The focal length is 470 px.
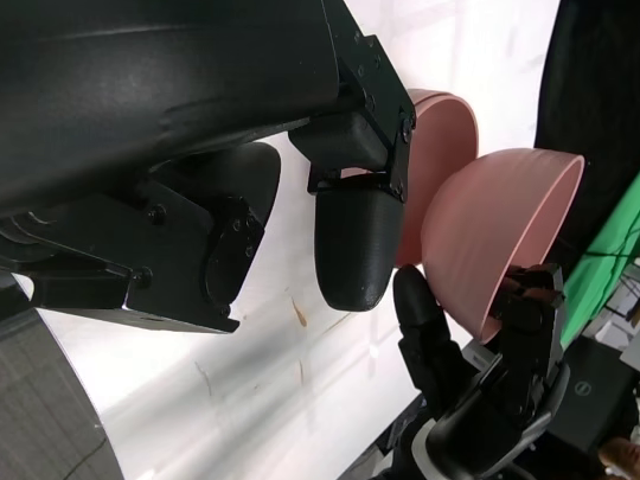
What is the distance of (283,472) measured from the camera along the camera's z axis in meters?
0.562

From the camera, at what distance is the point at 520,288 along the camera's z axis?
9.43 inches

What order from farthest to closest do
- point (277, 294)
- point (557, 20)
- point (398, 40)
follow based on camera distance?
point (557, 20) > point (277, 294) > point (398, 40)

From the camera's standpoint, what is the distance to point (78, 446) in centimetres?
122.7

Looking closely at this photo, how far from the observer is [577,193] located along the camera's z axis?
904mm

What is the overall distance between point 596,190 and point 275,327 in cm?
76.1

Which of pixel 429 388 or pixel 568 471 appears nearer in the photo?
pixel 429 388

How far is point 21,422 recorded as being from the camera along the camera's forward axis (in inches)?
42.31

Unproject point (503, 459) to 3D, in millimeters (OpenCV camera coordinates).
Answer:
(100, 120, 253)

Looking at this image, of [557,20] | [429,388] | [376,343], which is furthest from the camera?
[557,20]

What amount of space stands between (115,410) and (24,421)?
963 millimetres

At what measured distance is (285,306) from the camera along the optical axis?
1.281 ft

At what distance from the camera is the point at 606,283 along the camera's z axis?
43.06 inches

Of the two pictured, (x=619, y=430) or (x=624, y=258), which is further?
(x=619, y=430)

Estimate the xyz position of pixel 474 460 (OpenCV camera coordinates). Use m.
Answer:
(0.087, 0.125, 0.263)

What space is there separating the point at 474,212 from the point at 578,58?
0.719 m

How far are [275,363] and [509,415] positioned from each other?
0.229 meters

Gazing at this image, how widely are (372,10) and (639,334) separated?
148.6 cm

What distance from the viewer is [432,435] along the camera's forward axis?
0.286 metres

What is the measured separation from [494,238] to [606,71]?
72.2cm

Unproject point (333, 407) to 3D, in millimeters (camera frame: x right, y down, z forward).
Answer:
(17, 200, 568)

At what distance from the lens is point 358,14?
287 mm

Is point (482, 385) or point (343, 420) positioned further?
point (343, 420)
